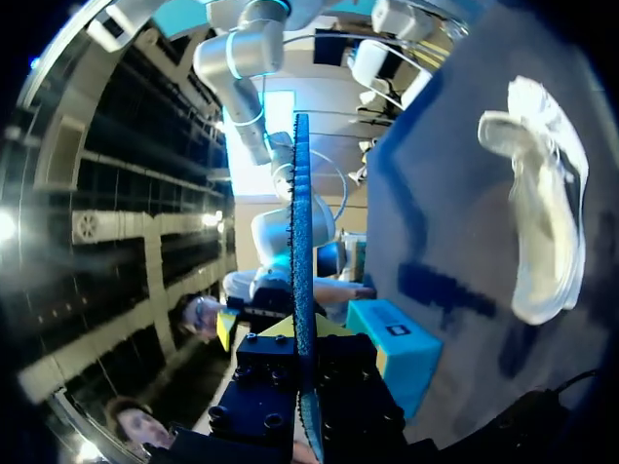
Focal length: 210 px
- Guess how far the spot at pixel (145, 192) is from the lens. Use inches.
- 117.7 inches
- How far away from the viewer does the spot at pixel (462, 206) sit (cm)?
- 32.9 centimeters
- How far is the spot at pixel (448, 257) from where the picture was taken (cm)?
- 37.0 centimeters
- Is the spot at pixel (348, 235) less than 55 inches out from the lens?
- No
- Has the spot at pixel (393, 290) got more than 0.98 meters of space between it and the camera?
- No
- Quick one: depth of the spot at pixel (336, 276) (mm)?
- 1896 millimeters
